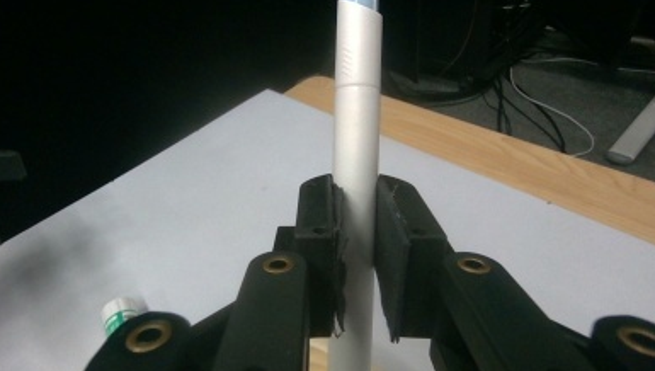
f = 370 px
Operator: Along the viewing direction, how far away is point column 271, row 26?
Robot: Looks like 66.2 centimetres.
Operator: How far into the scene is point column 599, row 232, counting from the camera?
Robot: The depth is 29.4 centimetres.
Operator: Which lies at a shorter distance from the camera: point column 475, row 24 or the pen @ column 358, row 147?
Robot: It looks like the pen @ column 358, row 147 is nearer.
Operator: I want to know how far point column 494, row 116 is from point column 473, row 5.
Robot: That's roughly 41.5 centimetres.
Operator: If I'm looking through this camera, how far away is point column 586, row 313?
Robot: It's 25.0 centimetres away.
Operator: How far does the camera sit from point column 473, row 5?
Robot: It's roughly 133.3 centimetres from the lens.
